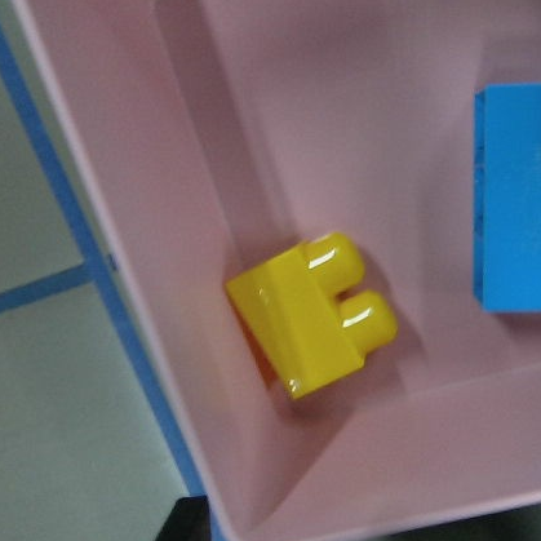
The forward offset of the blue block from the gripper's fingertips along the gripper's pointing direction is ten centimetres.
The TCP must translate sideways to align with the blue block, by six centimetres right.
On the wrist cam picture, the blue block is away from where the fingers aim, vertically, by eight centimetres up.
